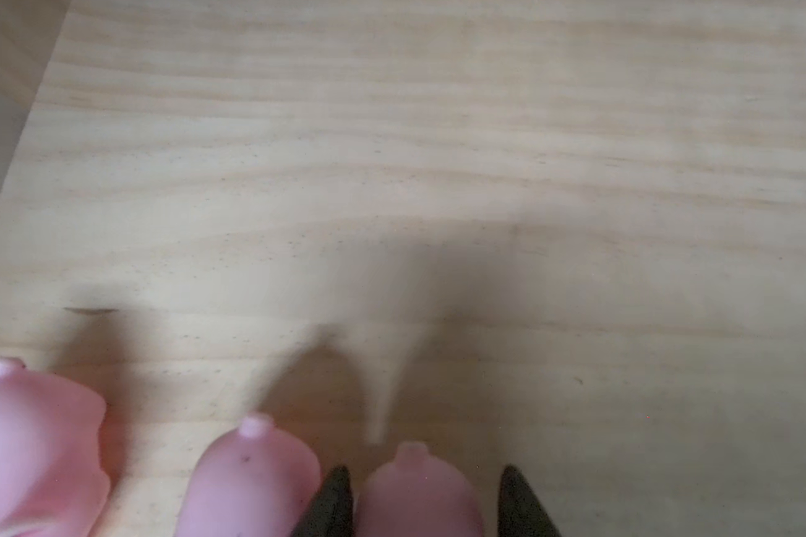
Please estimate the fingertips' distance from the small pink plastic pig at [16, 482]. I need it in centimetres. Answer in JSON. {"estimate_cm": 8.6}
